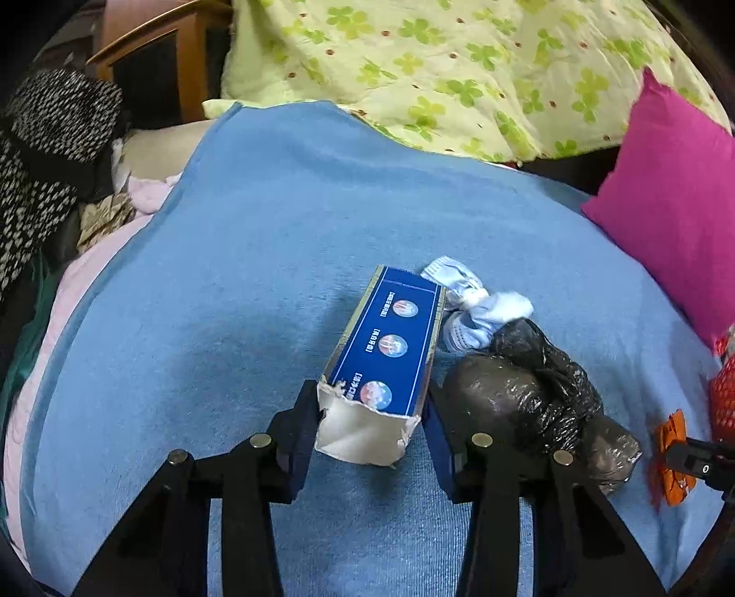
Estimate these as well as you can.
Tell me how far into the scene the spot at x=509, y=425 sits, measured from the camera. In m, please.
0.109 m
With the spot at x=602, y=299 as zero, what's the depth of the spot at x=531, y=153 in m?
0.363 m
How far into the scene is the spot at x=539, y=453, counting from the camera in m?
0.096 m
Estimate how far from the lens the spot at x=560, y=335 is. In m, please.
0.188 m
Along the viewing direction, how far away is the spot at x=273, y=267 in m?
0.220 m
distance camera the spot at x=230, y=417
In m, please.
0.138 m
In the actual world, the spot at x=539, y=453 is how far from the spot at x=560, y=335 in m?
0.129 m
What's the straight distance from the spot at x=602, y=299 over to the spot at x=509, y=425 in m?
0.226 m
